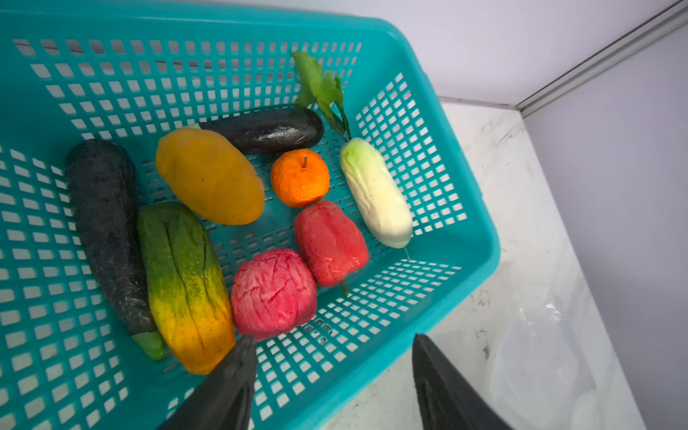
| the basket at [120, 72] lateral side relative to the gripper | left |
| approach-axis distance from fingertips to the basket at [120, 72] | 13.1 centimetres |
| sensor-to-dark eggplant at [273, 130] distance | 24.0 centimetres |
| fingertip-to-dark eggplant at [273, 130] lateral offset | 6.1 centimetres to the left |
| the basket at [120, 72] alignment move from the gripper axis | 14.9 centimetres to the left, then 9.3 centimetres up |
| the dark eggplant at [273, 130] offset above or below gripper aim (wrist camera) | 4.7 centimetres up |
